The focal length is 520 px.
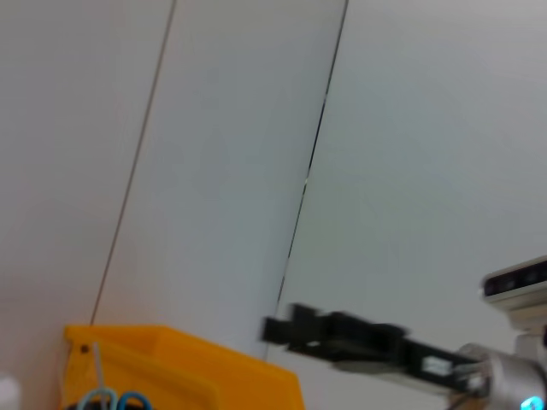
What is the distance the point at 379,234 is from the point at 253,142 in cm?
27.8

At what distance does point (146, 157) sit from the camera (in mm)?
583

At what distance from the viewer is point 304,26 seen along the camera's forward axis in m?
0.856

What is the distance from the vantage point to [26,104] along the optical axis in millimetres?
457

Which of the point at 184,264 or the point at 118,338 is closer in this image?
the point at 118,338

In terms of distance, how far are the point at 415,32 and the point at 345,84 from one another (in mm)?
143

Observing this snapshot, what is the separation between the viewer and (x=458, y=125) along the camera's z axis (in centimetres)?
85.5

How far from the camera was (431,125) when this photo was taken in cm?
87.2

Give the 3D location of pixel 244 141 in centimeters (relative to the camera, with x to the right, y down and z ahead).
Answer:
(-3.3, -9.5, 74.9)

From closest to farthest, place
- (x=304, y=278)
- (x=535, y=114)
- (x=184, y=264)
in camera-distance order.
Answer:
(x=184, y=264)
(x=535, y=114)
(x=304, y=278)

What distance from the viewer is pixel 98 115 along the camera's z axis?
53.1 cm

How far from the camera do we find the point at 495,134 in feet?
2.728

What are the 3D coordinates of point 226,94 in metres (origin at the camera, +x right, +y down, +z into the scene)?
(-0.055, -0.150, 0.692)

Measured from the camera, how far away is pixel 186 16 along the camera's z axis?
60.7 centimetres

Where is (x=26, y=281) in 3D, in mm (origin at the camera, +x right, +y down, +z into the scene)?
(-223, 69, 486)

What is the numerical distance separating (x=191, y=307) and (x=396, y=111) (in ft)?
1.590

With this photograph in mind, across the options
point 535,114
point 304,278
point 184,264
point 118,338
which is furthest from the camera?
point 304,278

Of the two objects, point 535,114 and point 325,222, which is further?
point 325,222

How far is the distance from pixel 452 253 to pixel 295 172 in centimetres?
29.4

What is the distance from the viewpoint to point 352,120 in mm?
929

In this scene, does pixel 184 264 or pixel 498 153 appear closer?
pixel 184 264

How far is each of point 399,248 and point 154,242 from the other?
0.432 meters

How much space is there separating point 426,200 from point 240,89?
0.363 metres
